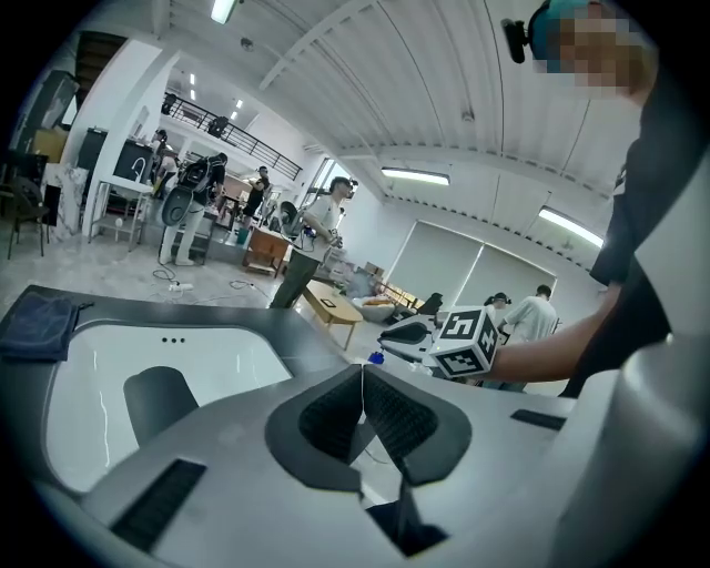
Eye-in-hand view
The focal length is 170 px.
> Which is at a greater distance from the camera, the spot at (362, 175) or the spot at (399, 253)?
spot at (399, 253)
> What's the straight distance from the spot at (399, 253) over to the spot at (486, 327) in cm?
414
> Report the point-to-point distance between the spot at (493, 368) and the spot at (204, 259). Give it in cm.
305
> I need to know which of the spot at (209, 216) and the spot at (493, 368) is farther from the camera.
spot at (209, 216)
> Check which of the spot at (486, 327) and the spot at (384, 180) is farther from the camera.
spot at (384, 180)
